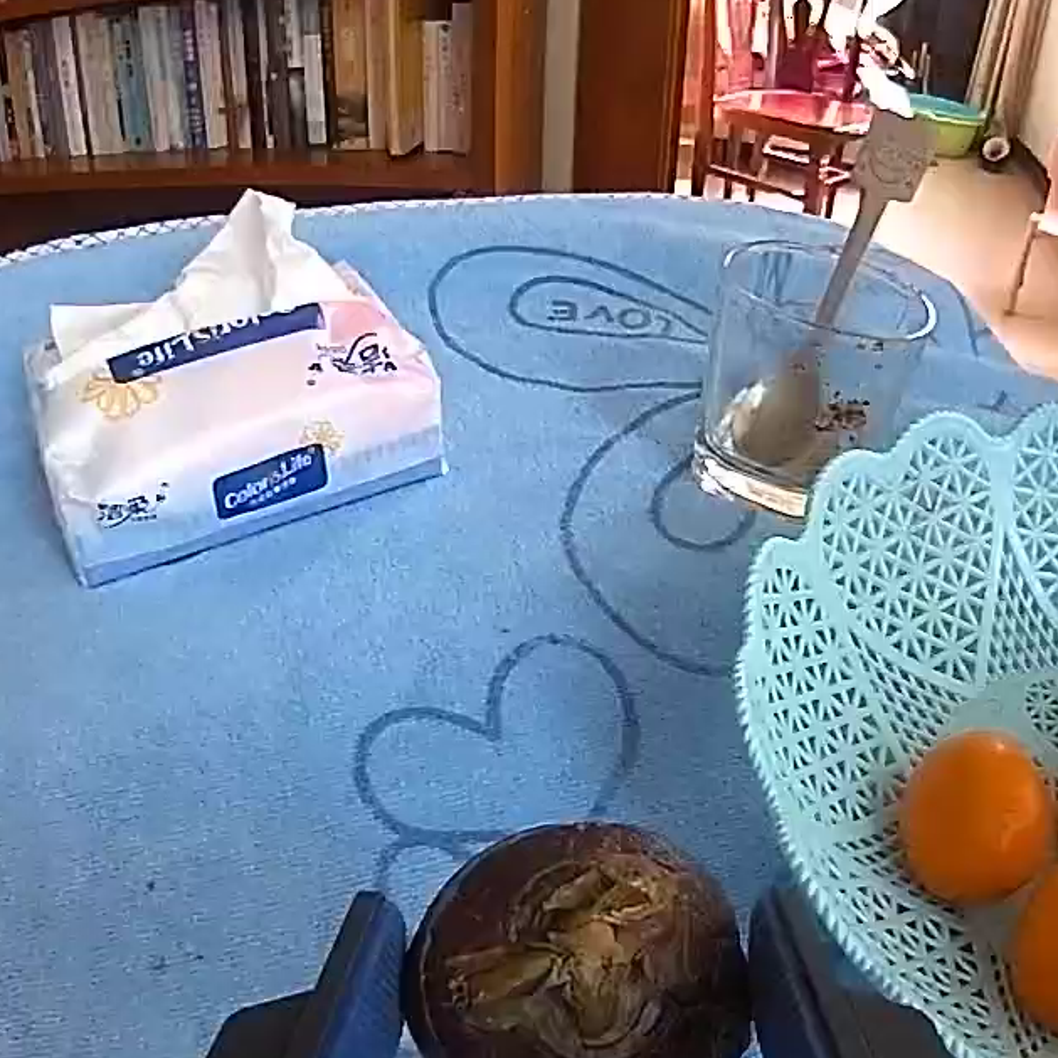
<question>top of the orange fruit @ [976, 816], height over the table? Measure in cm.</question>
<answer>3.2 cm</answer>
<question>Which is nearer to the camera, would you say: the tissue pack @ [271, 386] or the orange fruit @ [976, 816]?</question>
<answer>The orange fruit</answer>
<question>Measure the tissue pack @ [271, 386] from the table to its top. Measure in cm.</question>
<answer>5.9 cm</answer>
